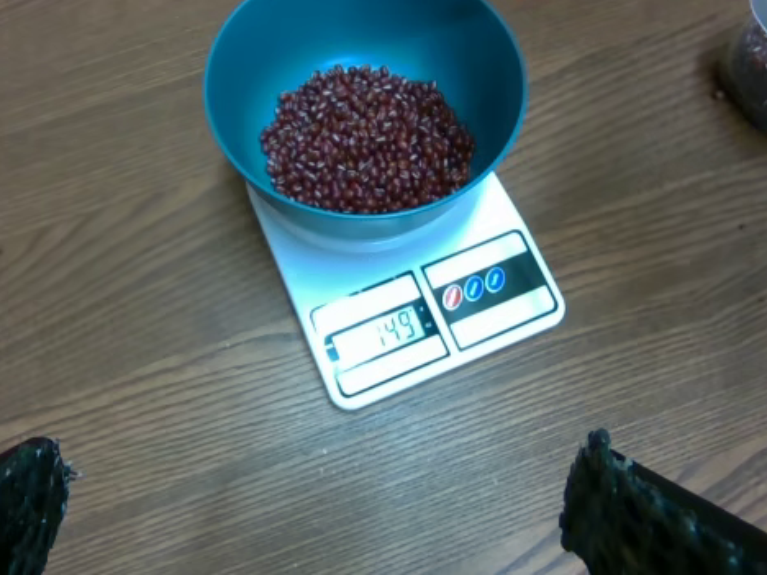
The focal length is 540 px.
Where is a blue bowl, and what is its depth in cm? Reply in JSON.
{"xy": [430, 31], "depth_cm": 32.5}
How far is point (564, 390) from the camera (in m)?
0.32
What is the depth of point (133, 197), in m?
0.37
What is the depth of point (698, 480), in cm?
29.7
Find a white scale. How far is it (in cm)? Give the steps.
Location: (415, 302)
Edges: (291, 303), (516, 211)
Apparent size = √((516 − 291)² + (303 − 211)²) = 243 px
Physical size ≈ 15.2 cm
Depth = focal length × physical size ÷ apparent size = 540 × 15.2 ÷ 243 = 33.8 cm
